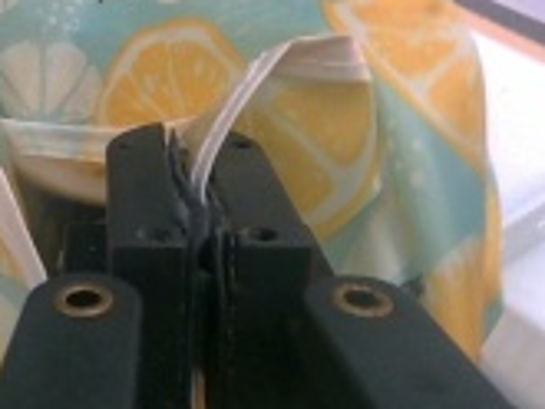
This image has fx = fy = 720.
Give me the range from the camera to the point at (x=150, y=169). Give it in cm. roughly 9.5 cm
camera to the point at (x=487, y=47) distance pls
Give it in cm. roughly 52.6 cm
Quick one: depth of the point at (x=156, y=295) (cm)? roughly 8.1 cm
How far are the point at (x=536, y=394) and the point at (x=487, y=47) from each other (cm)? roughly 28.7 cm
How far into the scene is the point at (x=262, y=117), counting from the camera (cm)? roughly 13.3 cm
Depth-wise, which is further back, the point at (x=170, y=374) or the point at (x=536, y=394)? the point at (x=536, y=394)
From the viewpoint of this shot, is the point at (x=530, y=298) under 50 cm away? yes
